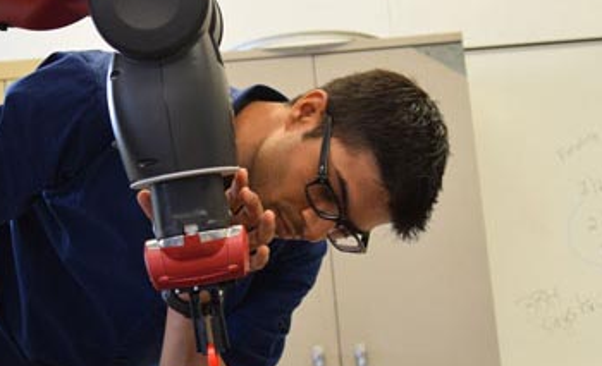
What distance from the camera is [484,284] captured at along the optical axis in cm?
238

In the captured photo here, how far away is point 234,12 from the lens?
2.83 m

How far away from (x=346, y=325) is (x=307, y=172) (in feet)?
4.40

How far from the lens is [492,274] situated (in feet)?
8.96

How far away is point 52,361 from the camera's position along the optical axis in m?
1.08

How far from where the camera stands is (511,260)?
2.74m

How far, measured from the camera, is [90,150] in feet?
3.24

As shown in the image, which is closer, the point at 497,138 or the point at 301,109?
the point at 301,109

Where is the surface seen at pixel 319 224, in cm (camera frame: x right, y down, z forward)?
(2, 5, 107)

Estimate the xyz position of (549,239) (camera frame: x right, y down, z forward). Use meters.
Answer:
(0.76, 0.18, 2.75)

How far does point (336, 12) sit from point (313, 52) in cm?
47

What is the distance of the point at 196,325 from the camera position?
0.65m

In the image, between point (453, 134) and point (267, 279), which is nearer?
point (267, 279)

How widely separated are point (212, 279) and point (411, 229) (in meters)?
0.57

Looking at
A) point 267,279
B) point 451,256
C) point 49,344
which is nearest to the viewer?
point 49,344

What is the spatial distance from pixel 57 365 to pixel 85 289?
12cm

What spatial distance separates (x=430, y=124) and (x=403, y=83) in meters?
0.07

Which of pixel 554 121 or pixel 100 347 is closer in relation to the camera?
pixel 100 347

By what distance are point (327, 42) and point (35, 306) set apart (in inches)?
60.3

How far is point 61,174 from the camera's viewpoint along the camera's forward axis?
1.00m

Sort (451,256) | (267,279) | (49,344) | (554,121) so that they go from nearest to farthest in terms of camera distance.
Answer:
1. (49,344)
2. (267,279)
3. (451,256)
4. (554,121)

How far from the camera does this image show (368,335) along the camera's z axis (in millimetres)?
2336

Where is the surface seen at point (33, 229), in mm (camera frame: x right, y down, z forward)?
(-336, 58, 1073)
